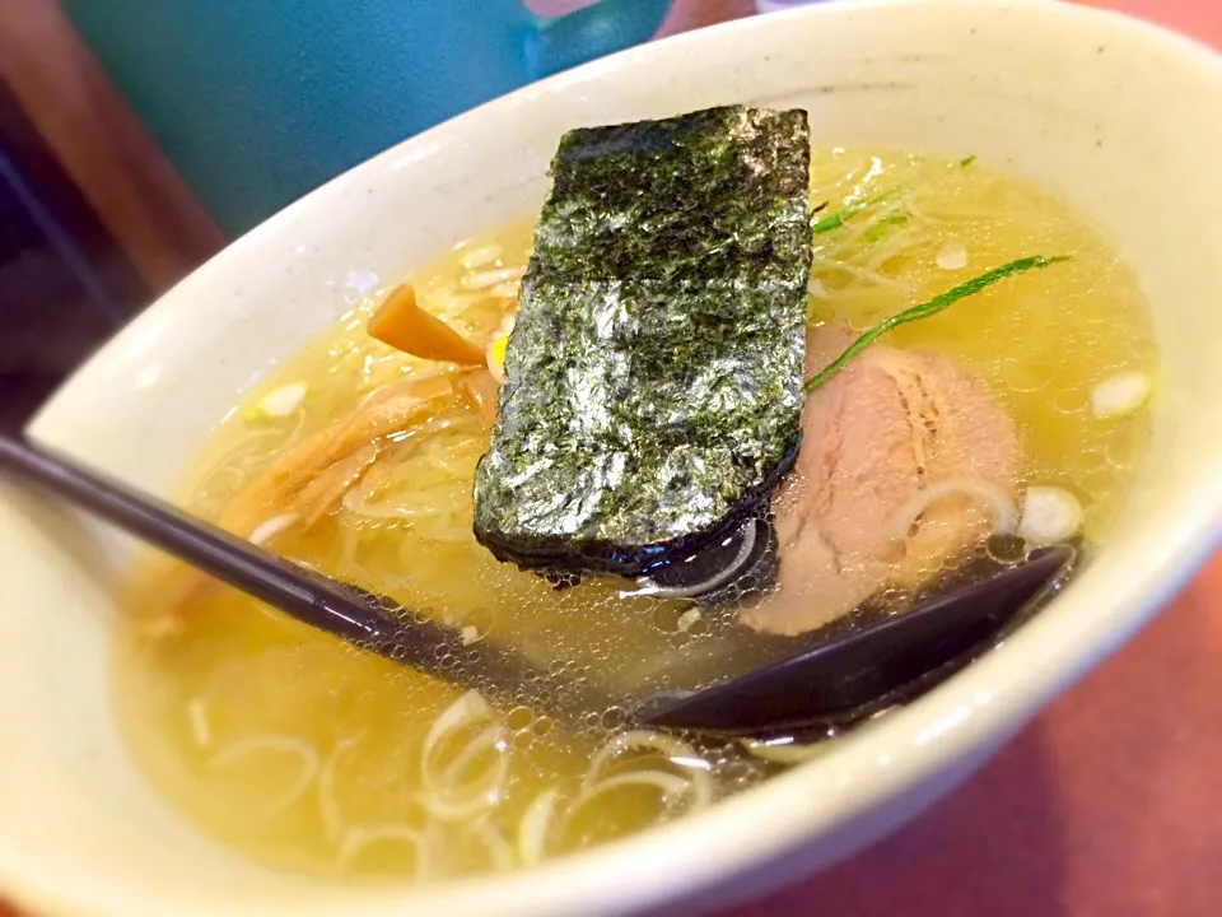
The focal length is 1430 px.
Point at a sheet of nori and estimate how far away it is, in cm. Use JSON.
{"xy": [654, 343], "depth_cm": 24.5}
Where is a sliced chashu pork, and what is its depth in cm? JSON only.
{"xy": [885, 482], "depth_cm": 24.4}
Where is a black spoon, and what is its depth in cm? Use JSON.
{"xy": [866, 660], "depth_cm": 20.5}
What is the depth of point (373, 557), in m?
0.270
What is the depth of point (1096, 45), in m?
0.257
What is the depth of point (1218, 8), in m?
0.337
